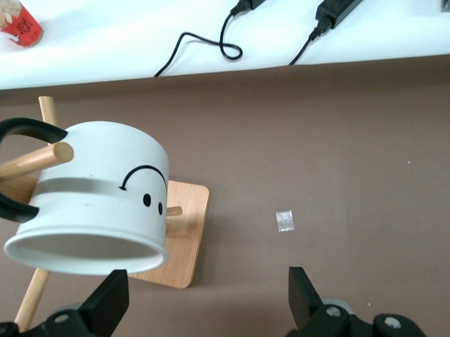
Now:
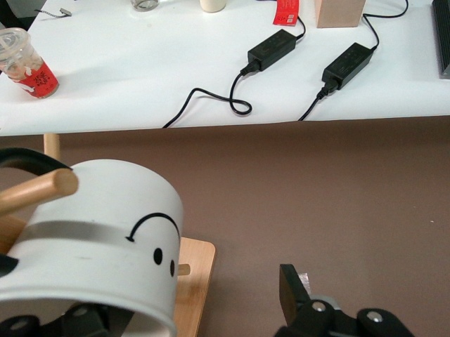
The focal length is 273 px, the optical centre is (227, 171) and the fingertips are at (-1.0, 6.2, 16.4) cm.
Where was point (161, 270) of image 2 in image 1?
[151, 210]
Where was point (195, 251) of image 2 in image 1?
[191, 194]
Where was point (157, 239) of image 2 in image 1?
[145, 187]
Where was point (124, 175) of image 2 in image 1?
[112, 135]
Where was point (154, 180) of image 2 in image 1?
[139, 137]
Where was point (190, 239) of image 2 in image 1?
[186, 184]
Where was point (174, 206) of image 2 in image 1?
[159, 159]
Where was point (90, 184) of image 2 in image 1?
[84, 145]
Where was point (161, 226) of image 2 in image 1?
[148, 176]
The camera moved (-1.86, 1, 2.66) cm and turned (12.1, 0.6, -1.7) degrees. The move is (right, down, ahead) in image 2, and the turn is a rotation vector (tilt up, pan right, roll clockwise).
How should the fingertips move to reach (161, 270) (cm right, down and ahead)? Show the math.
Match in image 1: (151, 210)
Lens distortion: small
Corrected for the turn = (151, 210) rotated by (-12.1, -0.6, 1.7) degrees = (142, 269)
Parallax in x = 142 − 161 = -19 px
Pixels from centre = 142 − 227 = -85 px
Depth = (focal length × move right − pixels from centre × move ahead) / parallax = (273 × (-1.86) − (-85) × 2.66) / (-19) = (-507.78 − (-226.1)) / (-19) = -281.68 / (-19) = 14.8 cm
Right of the camera = (x − centre x) × depth / focal length = (161 − 227) × 14.8 / 273 = -3.6 cm
Down from the camera = (y − centre y) × depth / focal length = (270 − 171) × 14.8 / 273 = 5.4 cm
Offset = (right, down, depth) − fingertips = (-3.6, 5.4, 14.8) − (-1.0, 6.2, 16.4) = (-2.6, -0.8, -1.6) cm
Between the fingers? maybe
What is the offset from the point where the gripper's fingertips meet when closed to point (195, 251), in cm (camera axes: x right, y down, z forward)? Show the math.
Match in image 1: (191, 194)
Lens distortion: small
Corrected for the turn = (191, 194) rotated by (-12.1, -0.6, 1.7) degrees = (185, 253)
Parallax in x = 185 − 195 = -10 px
Pixels from centre = 185 − 227 = -42 px
Depth = (focal length × move right − pixels from centre × move ahead) / parallax = (273 × (-1.86) − (-42) × 2.66) / (-10) = (-507.78 − (-111.72)) / (-10) = -396.06 / (-10) = 39.6 cm
Right of the camera = (x − centre x) × depth / focal length = (195 − 227) × 39.6 / 273 = -4.6 cm
Down from the camera = (y − centre y) × depth / focal length = (251 − 171) × 39.6 / 273 = 11.6 cm
Offset = (right, down, depth) − fingertips = (-4.6, 11.6, 39.6) − (-1.0, 6.2, 16.4) = (-3.6, 5.4, 23.2) cm
Between the fingers? no
